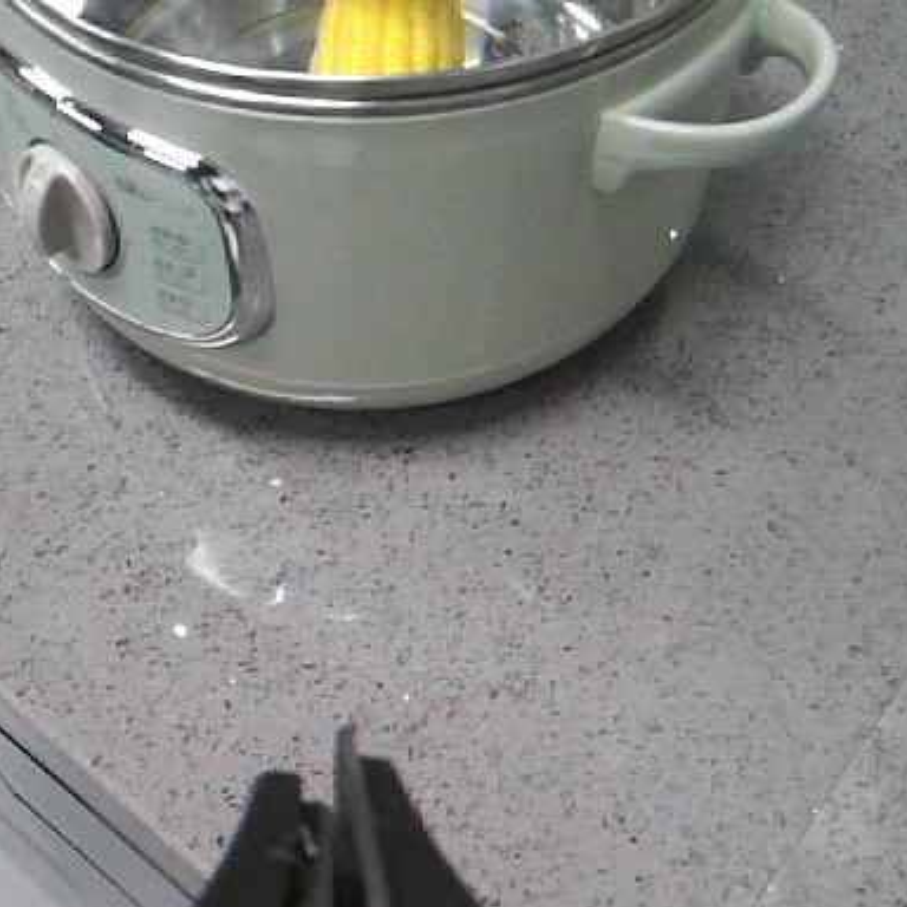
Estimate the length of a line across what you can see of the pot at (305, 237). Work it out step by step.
True size ≈ 21.2 cm
Edges: (12, 204), (700, 204)
Apparent size = 700 − 12 = 688 px
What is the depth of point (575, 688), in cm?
34.7
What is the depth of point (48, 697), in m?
0.351
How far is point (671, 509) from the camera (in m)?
0.380
